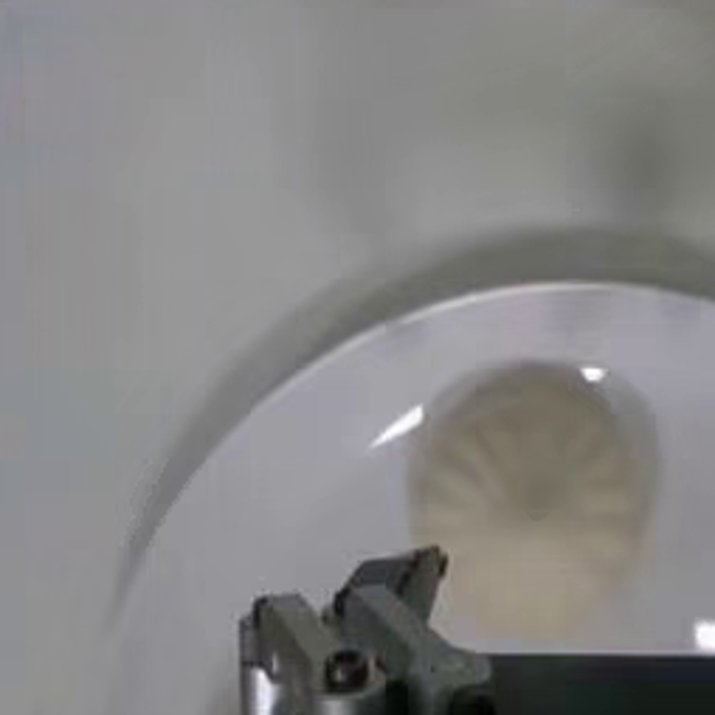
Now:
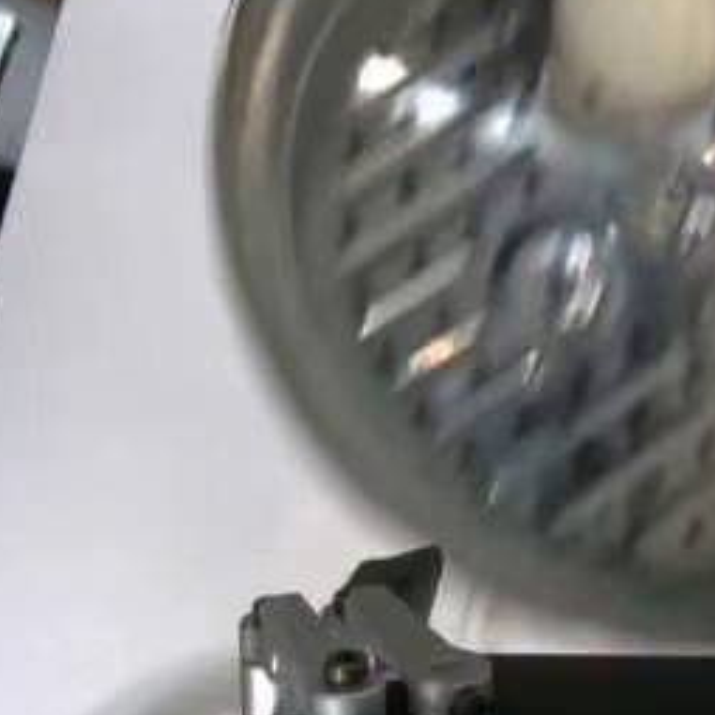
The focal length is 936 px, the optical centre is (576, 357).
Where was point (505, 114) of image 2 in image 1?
out of view
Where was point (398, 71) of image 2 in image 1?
out of view
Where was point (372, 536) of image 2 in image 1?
[578, 82]
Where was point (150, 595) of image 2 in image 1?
[300, 193]
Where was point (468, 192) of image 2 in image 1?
out of view
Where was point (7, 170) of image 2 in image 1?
out of view
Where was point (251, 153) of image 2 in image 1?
out of view
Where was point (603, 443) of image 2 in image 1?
out of view
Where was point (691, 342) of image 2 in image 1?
out of view
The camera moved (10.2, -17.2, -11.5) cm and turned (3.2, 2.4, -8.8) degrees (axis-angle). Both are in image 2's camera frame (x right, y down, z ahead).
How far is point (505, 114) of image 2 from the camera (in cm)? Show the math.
In image 1: out of view, so can't triangulate
Estimated depth: about 35.1 cm
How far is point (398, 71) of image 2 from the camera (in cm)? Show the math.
In image 1: out of view, so can't triangulate
Estimated depth: about 34.7 cm
